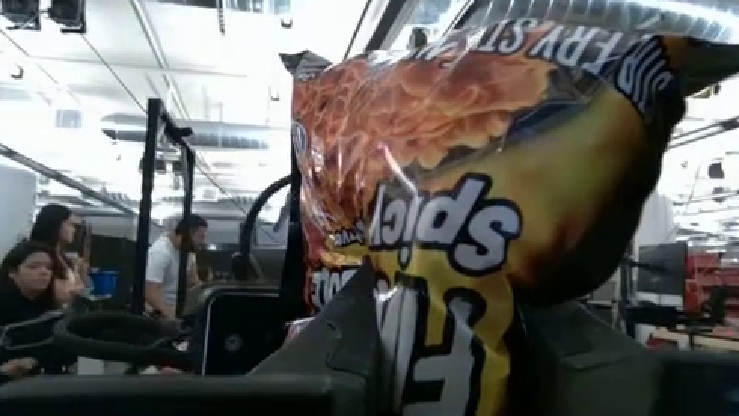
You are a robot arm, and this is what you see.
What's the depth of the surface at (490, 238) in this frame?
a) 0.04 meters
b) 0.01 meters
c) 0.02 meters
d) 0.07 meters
d)
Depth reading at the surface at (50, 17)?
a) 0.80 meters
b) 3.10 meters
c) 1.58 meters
b)
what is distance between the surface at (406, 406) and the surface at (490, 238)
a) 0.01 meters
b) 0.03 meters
b)
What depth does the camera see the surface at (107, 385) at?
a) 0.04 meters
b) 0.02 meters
a)
